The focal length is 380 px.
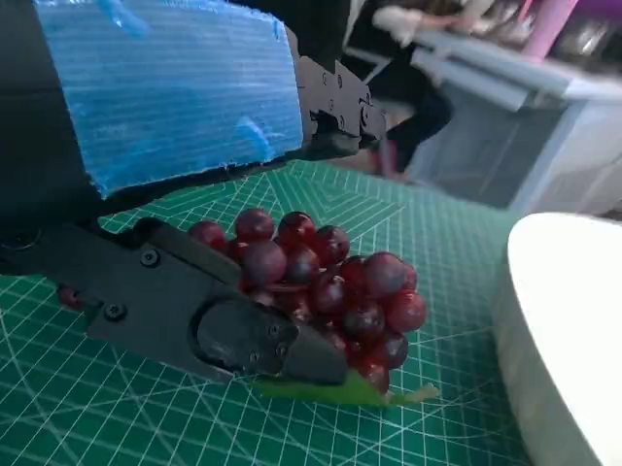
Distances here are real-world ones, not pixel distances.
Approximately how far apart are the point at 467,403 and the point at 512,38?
215.2cm

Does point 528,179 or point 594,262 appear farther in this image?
point 528,179

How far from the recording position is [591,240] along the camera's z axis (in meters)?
0.24

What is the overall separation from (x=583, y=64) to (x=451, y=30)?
63.5 centimetres

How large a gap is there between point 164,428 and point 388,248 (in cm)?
17.5

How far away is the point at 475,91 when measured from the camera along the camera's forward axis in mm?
1773

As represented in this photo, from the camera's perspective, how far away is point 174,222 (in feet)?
0.79

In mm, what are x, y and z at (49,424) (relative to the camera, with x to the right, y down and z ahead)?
(-94, 68, 136)

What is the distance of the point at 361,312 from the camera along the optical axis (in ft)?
0.47

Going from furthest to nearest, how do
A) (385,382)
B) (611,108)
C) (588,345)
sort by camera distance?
1. (611,108)
2. (588,345)
3. (385,382)

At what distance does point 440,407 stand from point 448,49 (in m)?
1.97

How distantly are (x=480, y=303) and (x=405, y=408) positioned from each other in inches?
3.85

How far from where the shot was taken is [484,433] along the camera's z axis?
163mm

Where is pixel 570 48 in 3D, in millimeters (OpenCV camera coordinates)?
(1337, -964, 1939)

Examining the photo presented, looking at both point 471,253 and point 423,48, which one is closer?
point 471,253

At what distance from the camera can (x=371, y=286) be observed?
14.8 centimetres

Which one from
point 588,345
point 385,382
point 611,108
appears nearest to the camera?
point 385,382

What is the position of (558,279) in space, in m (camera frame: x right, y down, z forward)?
(0.160, 0.028, 0.243)

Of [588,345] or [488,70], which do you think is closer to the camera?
[588,345]

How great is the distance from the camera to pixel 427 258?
0.859 feet

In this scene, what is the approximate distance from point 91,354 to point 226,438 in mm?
68

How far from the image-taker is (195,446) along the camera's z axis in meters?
0.14

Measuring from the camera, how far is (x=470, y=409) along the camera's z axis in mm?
172
